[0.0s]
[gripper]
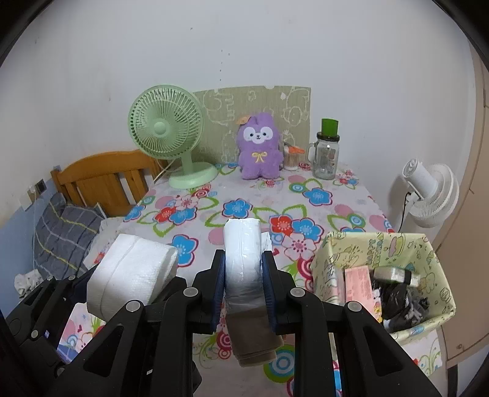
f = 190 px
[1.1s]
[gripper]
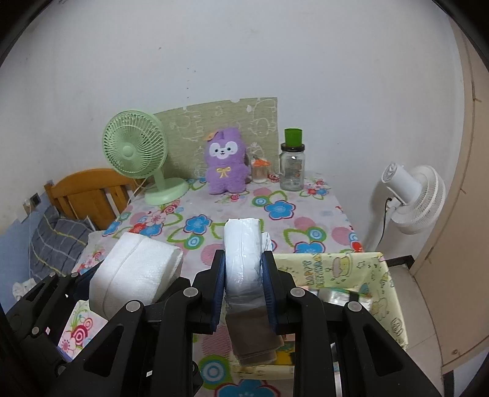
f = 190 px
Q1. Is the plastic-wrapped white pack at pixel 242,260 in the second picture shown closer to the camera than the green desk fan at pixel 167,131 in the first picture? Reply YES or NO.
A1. YES

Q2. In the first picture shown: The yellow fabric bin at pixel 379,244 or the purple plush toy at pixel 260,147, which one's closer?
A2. The yellow fabric bin

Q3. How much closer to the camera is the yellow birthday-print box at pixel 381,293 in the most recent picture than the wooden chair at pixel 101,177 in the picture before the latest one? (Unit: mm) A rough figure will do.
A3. 571 mm

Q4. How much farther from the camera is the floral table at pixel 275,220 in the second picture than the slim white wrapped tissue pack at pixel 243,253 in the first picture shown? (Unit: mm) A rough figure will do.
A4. 355 mm

